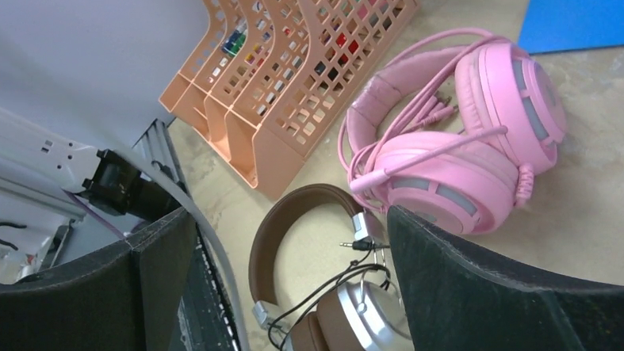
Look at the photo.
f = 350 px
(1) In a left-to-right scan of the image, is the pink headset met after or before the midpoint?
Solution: After.
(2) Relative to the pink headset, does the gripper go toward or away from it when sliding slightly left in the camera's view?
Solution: Away from.
